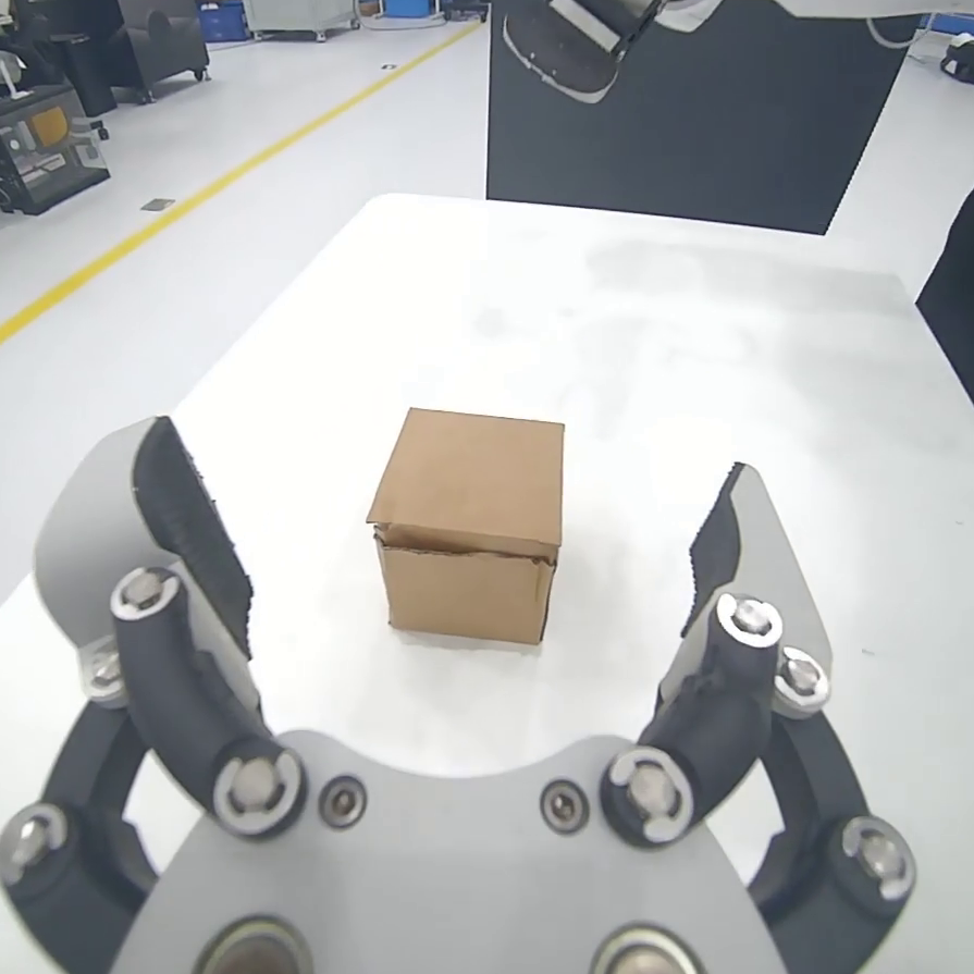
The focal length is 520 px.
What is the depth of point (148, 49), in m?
3.289
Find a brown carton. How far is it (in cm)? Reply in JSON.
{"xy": [467, 504], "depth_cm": 22.6}
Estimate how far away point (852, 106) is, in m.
0.877
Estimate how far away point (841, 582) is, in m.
0.288
